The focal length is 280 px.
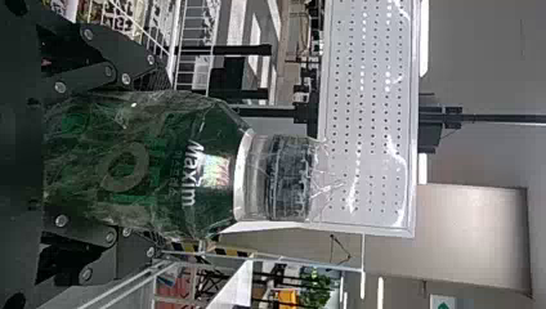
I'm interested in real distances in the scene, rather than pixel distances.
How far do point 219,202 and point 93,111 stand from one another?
63 mm

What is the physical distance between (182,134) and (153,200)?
0.082 ft

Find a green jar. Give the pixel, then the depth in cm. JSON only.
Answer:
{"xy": [168, 165], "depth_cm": 9.8}

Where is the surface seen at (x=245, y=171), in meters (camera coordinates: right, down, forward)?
(-0.012, 0.007, 0.103)

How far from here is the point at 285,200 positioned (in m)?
0.102

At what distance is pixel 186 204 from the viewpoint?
0.319ft

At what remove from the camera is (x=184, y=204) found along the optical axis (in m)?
0.097

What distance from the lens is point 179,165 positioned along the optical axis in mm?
97

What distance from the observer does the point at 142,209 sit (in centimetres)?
9.9

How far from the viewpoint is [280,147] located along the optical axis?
4.12 inches

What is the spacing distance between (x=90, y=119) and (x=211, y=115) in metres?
0.049

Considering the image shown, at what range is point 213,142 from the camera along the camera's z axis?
3.97 inches

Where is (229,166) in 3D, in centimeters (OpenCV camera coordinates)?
(-1.7, 0.5, 10.0)

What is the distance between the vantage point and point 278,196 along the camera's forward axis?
102 mm
